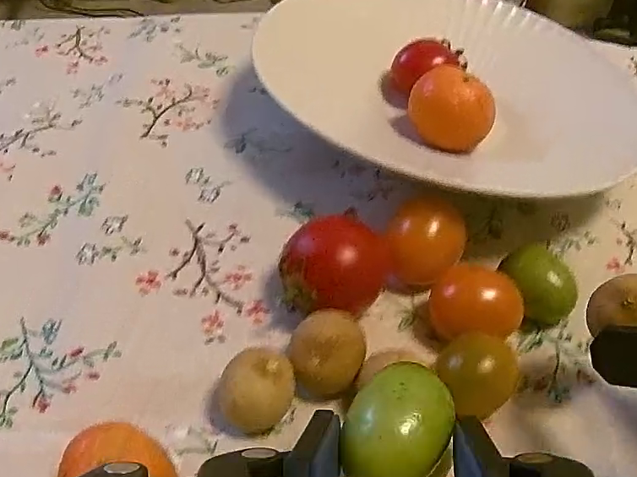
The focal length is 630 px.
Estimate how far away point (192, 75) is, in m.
0.325
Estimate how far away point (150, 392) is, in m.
0.200
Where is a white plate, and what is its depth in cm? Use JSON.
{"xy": [575, 123], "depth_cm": 32.3}
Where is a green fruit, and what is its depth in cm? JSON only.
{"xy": [397, 428], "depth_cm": 14.1}
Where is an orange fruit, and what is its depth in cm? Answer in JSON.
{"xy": [449, 100], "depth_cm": 28.5}
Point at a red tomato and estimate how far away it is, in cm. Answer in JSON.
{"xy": [336, 264], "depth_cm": 21.6}
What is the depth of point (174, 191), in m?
0.263
